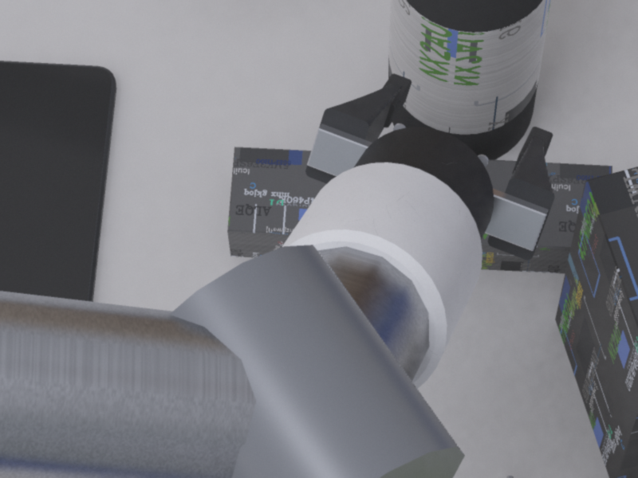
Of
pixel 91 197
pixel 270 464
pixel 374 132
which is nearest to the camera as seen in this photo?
pixel 270 464

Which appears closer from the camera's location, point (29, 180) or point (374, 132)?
point (374, 132)

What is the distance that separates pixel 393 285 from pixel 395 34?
362 mm

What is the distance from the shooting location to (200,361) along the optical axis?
0.726 m

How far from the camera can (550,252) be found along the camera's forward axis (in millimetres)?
1179

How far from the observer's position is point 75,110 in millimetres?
1236

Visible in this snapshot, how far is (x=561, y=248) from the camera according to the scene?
1.174 meters

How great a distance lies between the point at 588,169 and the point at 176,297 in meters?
0.216

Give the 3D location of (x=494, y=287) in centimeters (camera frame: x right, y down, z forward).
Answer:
(8.8, 2.4, 120.4)

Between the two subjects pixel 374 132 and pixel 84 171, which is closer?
pixel 374 132

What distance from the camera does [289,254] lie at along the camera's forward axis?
0.752 meters

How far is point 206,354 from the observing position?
728 mm

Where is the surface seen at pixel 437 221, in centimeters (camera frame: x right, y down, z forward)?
(4.2, -0.6, 84.1)

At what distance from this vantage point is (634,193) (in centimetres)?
103.3

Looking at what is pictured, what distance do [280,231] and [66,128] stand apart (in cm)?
13.3

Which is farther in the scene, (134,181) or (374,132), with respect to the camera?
(134,181)

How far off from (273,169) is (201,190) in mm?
52

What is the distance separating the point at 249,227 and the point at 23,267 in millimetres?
118

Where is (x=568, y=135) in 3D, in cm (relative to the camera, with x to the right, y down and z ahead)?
(12.8, -5.3, 123.5)

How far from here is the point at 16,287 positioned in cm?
119.9

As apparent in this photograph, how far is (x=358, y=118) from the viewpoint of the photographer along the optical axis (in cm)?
93.4

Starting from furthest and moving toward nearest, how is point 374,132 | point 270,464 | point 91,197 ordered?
point 91,197, point 374,132, point 270,464
